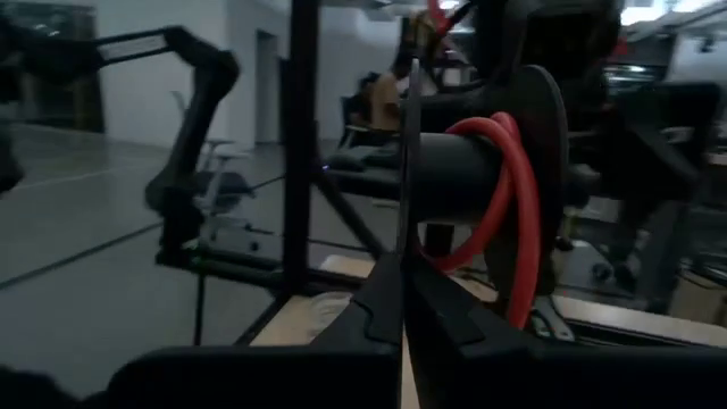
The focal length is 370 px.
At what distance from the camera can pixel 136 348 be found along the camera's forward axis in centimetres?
151.8

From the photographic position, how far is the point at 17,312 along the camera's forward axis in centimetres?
168.7

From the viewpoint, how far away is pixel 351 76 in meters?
5.593

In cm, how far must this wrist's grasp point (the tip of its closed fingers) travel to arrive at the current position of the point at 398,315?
4.1

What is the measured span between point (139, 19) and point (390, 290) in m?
5.873

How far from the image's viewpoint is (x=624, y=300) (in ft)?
7.646

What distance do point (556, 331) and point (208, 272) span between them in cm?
58.9

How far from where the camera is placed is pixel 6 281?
1912 mm

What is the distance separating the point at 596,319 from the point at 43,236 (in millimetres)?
3138

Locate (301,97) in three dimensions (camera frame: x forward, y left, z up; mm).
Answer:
(541, 96, 160)

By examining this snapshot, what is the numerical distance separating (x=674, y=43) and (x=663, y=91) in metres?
5.744

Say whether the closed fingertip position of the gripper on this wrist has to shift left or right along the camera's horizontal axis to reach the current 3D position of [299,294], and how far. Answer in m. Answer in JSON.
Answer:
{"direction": "left", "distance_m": 0.126}

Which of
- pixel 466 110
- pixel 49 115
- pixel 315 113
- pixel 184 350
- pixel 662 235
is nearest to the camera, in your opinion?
pixel 184 350

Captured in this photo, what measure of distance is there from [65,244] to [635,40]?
6.104 meters

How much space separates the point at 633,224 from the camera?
238.5 cm

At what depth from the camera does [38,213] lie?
110.90 inches

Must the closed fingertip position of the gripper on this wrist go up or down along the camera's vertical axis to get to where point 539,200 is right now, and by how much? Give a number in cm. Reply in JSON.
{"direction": "up", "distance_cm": 2.0}

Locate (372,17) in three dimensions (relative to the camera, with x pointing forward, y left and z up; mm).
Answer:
(5427, -77, 2786)

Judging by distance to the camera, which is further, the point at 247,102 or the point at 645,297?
the point at 247,102

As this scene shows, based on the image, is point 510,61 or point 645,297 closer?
point 510,61

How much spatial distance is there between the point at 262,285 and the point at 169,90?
5.280 m

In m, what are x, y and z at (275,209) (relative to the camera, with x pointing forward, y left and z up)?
(3.389, 0.837, -0.030)

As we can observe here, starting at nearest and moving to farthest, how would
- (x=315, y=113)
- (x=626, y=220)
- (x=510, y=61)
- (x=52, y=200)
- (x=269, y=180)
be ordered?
(x=510, y=61) → (x=315, y=113) → (x=626, y=220) → (x=52, y=200) → (x=269, y=180)

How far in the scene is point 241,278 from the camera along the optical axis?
0.655 m

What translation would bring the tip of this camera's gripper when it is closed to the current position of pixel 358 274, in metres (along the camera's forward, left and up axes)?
(0.595, 0.027, -0.111)

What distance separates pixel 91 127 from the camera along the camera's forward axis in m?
5.229

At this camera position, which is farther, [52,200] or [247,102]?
[247,102]
